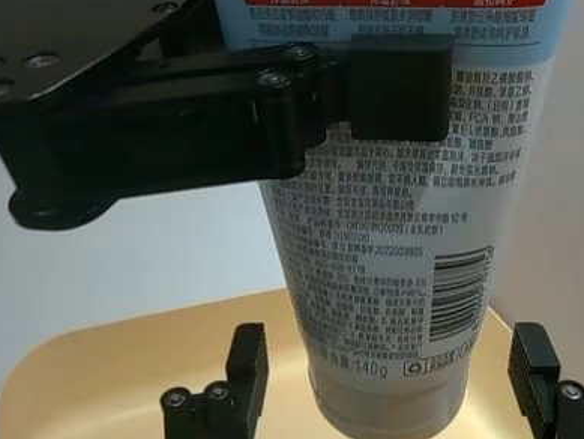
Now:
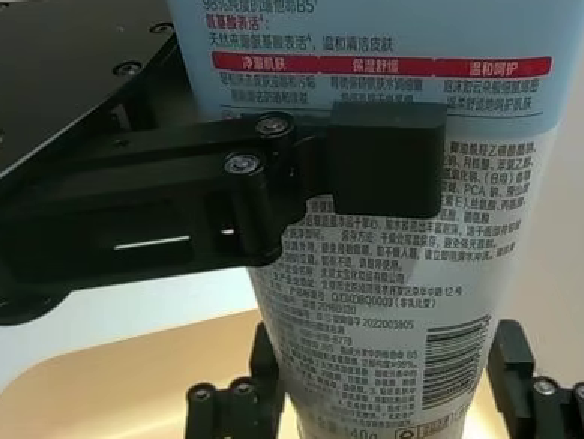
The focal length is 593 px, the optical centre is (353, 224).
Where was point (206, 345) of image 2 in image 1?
[215, 324]
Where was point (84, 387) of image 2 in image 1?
[97, 362]
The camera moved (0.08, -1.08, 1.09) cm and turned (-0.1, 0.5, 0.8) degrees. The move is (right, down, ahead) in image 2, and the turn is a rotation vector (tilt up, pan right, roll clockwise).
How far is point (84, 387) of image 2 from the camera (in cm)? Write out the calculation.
Same point in image 1: (97, 362)
Lens distortion: small
With the camera's turn undone = (97, 362) rotated by (0.1, -0.5, -0.8) degrees = (93, 365)
Disparity in y = 365 - 387 = -22 px
Pixels from centre = 365 - 224 = 141 px
Depth = (focal length * move down - pixels from centre * move ahead) / disparity = (593 * (-1.08) - 141 * 1.09) / (-22) = (-640.44 - 153.69) / (-22) = -794.13 / (-22) = 36.1 cm
